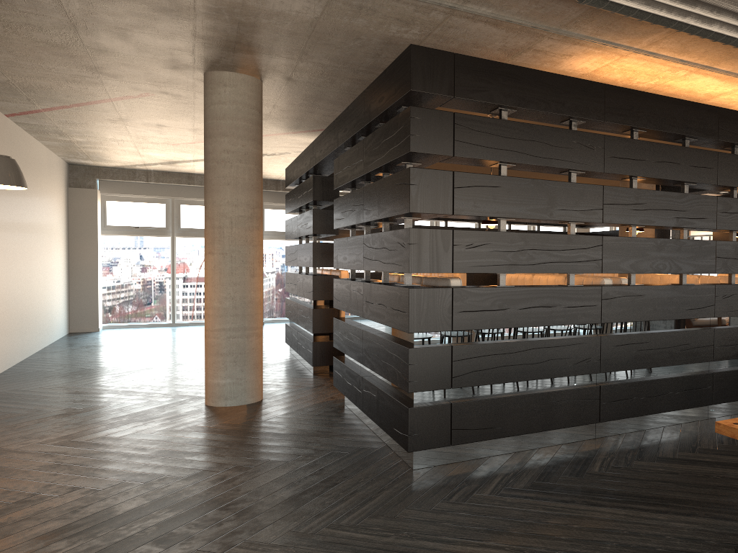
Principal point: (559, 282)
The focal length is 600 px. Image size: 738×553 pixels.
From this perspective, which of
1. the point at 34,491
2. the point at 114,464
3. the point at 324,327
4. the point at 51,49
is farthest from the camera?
the point at 324,327

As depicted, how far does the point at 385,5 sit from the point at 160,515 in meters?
3.37

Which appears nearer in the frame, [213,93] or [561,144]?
[561,144]

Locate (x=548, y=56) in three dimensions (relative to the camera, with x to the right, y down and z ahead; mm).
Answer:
(-99, -1892, 5013)

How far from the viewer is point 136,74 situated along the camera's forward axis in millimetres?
5624

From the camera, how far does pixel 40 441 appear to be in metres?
4.48

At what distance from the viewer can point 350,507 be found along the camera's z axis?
131 inches

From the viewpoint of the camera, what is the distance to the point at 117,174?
450 inches

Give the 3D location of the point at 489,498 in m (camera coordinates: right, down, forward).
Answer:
(-0.40, 1.25, 3.47)

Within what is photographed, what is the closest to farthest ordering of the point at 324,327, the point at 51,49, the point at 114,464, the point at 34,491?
the point at 34,491
the point at 114,464
the point at 51,49
the point at 324,327

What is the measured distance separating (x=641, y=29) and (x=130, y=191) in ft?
38.2

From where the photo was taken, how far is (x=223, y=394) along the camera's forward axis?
5.59 metres

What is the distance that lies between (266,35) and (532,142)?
229 cm

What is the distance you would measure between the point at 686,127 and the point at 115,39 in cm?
461

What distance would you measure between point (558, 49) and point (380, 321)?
2.57 m

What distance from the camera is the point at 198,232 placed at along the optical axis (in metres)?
12.5

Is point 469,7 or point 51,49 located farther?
point 51,49

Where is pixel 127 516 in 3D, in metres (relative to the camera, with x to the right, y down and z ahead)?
(-2.28, 1.24, 3.18)

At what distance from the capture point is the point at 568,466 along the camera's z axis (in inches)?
159

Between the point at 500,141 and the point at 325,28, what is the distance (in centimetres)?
166

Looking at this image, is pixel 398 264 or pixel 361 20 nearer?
pixel 398 264

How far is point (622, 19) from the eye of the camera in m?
4.24

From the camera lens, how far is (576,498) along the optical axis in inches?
137
